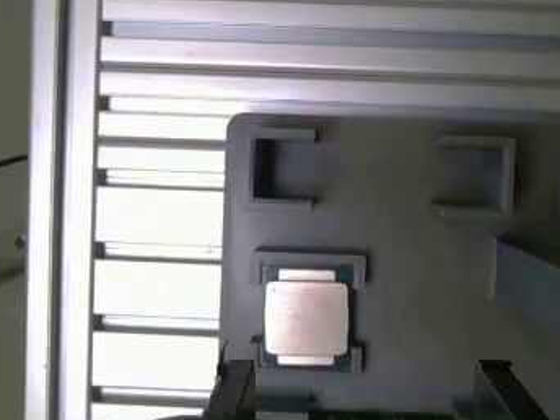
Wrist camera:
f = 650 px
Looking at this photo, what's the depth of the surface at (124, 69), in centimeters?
34.6 centimeters

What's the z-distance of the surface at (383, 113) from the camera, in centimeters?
33.9 centimeters

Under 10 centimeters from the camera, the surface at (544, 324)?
no

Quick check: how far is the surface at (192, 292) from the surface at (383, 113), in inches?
5.5 inches

